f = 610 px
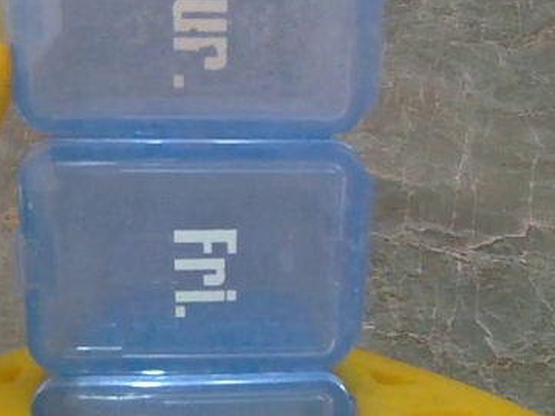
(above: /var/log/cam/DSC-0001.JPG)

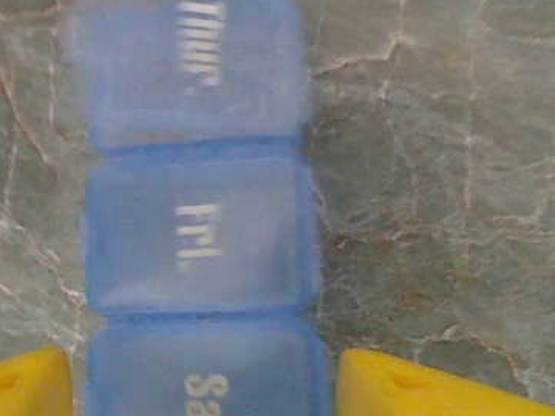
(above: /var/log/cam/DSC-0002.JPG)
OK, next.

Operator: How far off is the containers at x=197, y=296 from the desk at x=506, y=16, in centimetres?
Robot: ~8.0 centimeters
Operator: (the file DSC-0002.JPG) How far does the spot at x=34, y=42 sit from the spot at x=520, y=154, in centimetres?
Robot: ~10.9 centimeters
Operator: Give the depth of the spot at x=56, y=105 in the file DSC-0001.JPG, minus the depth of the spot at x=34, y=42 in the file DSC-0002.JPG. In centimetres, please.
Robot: -7.3 centimeters
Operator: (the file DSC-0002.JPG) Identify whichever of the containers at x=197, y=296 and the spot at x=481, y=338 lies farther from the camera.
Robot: the spot at x=481, y=338
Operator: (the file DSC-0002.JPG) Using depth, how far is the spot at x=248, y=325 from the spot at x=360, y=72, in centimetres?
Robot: ~5.7 centimeters
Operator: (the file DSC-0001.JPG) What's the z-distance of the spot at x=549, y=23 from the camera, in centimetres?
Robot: ~20.3 centimeters
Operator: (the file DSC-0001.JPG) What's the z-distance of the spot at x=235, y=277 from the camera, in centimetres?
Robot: ~7.0 centimeters
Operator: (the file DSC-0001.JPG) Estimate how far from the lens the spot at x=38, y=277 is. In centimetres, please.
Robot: ~6.7 centimeters
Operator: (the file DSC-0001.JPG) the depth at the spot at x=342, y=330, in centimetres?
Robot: ~7.5 centimeters
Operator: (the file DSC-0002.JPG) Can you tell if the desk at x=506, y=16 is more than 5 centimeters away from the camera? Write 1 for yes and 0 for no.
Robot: 1
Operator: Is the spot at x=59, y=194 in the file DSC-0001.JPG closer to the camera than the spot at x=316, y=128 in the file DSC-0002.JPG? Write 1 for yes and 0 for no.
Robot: 1
